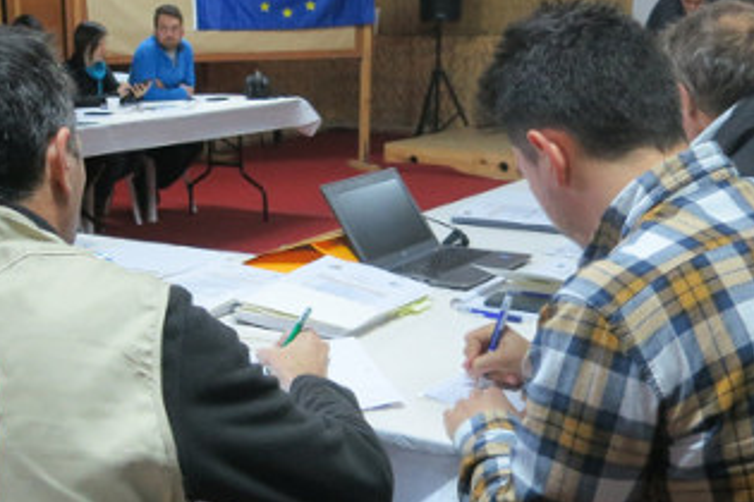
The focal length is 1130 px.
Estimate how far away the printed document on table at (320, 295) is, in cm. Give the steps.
Edge pixels: (249, 293), (422, 309)
Real size ≈ 28.9 cm
Apparent size = √((422 − 249)² + (309 − 293)²) = 174 px
Distance from the camera = focal length × real size / apparent size = 1130 × 28.9 / 174 = 187.7 cm
